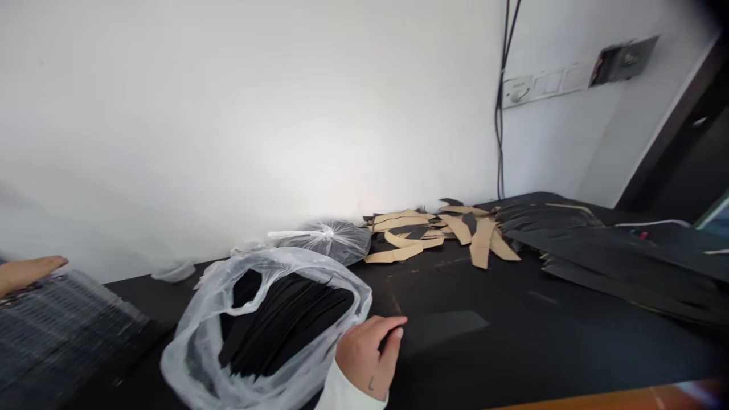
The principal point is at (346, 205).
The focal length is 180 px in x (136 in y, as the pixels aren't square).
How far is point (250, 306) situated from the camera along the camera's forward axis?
1.323ft

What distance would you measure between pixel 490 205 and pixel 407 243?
19.87 inches

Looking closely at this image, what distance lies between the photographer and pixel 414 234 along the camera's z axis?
0.610 m

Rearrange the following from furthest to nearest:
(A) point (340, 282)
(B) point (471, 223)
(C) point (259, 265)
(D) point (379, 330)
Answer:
(B) point (471, 223), (C) point (259, 265), (A) point (340, 282), (D) point (379, 330)

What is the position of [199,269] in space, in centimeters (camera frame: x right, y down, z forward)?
(-62.1, 35.7, 76.7)

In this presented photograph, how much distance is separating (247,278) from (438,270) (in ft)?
1.655

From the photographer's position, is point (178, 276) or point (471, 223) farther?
point (178, 276)

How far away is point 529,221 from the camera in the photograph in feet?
1.659

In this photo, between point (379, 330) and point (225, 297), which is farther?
point (225, 297)

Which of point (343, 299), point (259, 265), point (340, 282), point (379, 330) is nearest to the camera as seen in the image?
point (379, 330)

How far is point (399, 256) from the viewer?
0.540 m

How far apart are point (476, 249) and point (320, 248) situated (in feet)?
1.412

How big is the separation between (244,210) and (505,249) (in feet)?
3.216

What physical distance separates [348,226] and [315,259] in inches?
6.75

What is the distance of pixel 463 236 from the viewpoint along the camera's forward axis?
554 mm

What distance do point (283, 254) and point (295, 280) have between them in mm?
102

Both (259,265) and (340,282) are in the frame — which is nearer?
(340,282)

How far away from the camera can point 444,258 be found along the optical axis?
20.00 inches

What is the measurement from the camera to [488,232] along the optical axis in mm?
524

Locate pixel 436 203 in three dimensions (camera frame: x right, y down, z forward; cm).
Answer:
(35.9, -0.7, 72.9)

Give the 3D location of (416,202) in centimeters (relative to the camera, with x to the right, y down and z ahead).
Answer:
(28.1, -1.4, 72.8)

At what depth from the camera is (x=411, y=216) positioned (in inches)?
26.53

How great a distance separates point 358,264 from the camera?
570 mm
